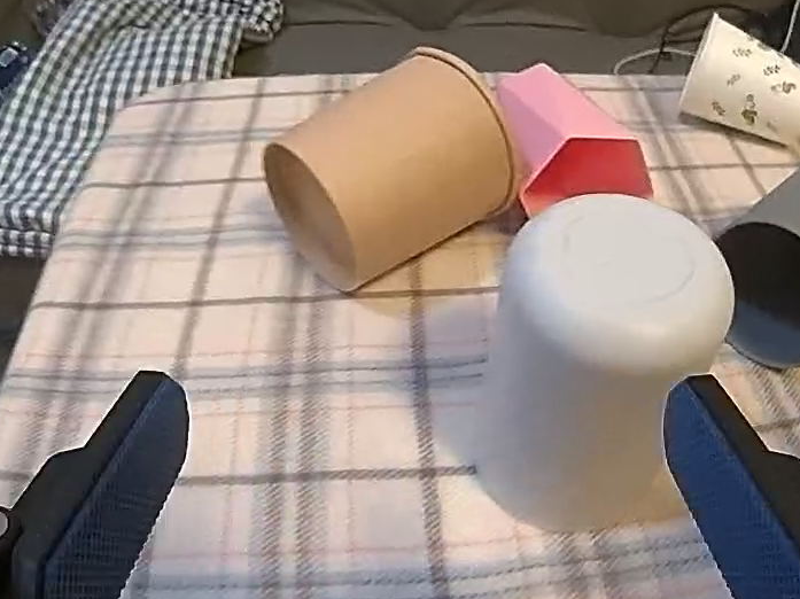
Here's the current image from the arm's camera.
Using pixel coordinates with the origin at the top-left corner, does the brown paper cup at column 402, row 161 have a smaller x value than the white cup at column 739, row 84?
a) yes b) no
a) yes

One person says the brown paper cup at column 402, row 161 is left of the white cup at column 739, row 84 in the camera view; another says right. Which word did the mistaken person use: right or left?
a) left b) right
b) right

